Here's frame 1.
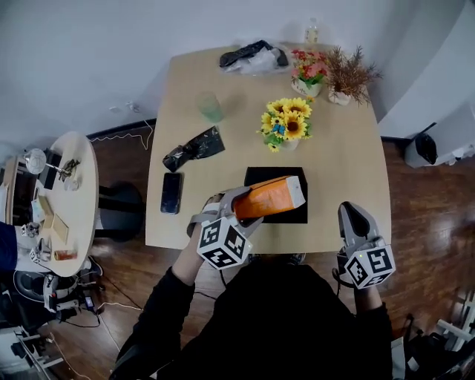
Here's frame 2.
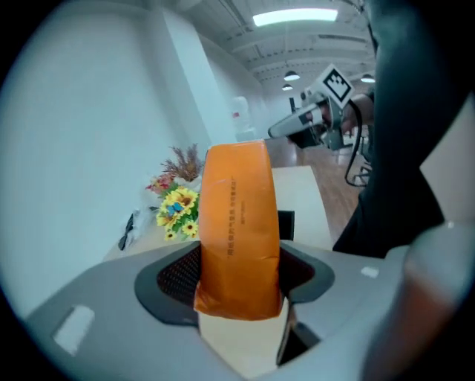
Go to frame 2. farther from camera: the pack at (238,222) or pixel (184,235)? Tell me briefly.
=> The more distant is pixel (184,235).
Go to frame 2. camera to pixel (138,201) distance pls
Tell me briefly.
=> The depth is 62.9cm.
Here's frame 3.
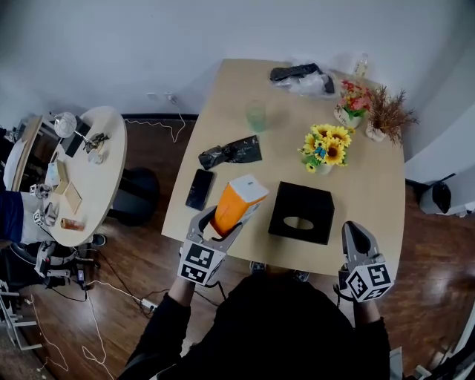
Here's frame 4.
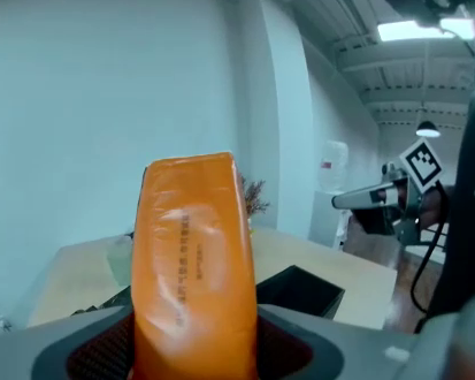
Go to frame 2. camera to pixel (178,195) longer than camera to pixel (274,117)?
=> No
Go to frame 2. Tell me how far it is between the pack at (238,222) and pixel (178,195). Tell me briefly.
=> I get 32.0cm.
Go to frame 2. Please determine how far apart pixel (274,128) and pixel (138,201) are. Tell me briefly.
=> About 89.9cm.
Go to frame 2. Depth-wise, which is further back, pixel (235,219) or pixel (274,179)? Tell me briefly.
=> Pixel (274,179) is further away.
